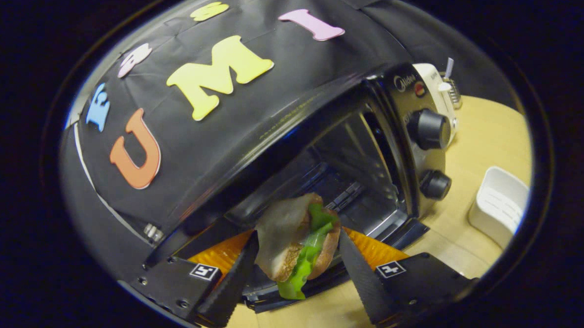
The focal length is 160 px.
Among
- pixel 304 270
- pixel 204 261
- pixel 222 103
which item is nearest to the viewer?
pixel 204 261

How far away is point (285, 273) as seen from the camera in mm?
95

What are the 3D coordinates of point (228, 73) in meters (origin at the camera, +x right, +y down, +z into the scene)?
(-0.216, -0.359, 0.432)

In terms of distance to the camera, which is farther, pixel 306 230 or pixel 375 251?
pixel 306 230

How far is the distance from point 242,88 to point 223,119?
13.4cm

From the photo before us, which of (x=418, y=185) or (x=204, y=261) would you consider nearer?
(x=204, y=261)

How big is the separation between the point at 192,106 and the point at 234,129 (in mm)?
192

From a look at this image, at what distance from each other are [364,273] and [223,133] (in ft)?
1.730

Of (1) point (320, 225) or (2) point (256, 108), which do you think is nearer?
(1) point (320, 225)

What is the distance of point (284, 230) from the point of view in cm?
12.1

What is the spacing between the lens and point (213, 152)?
0.487 metres

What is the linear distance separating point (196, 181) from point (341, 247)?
0.549 m

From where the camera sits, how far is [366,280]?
0.198 feet

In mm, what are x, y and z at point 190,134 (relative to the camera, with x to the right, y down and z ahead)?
(-350, -121, 459)

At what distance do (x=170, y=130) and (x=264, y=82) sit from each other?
0.384 meters

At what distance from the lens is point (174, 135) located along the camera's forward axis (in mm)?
446

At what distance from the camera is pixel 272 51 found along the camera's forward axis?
428 millimetres

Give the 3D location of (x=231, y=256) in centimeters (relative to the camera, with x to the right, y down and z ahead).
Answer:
(-4.3, 7.4, 8.9)

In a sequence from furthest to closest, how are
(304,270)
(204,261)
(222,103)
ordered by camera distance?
(222,103), (304,270), (204,261)

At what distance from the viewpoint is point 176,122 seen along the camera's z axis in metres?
0.437

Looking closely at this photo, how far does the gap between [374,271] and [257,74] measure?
59.1 cm

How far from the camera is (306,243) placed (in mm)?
109

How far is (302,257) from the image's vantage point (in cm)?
10.4
